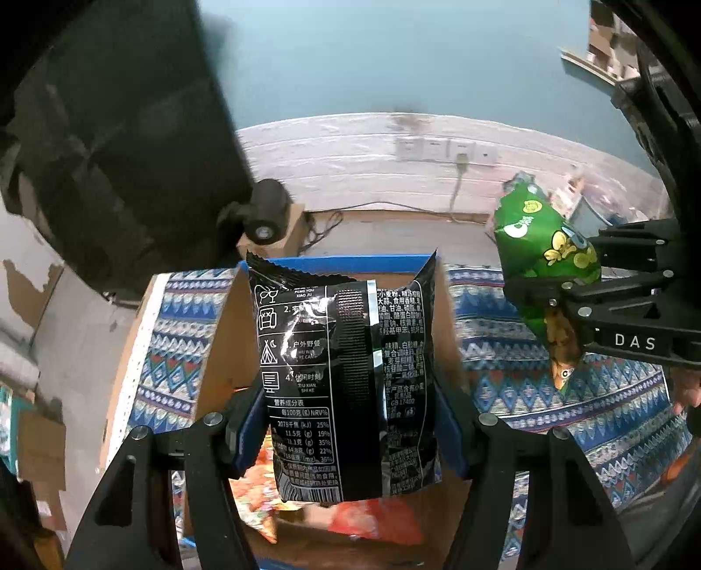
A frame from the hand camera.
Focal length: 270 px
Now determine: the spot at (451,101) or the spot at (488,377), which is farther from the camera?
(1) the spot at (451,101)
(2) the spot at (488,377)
1
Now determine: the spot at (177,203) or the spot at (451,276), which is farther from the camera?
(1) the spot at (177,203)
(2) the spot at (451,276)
1
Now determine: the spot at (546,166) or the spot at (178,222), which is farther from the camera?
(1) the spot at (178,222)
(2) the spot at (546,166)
2
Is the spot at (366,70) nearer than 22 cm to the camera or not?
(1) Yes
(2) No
2
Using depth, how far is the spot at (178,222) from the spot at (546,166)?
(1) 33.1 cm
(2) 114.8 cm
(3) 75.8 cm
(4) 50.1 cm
2
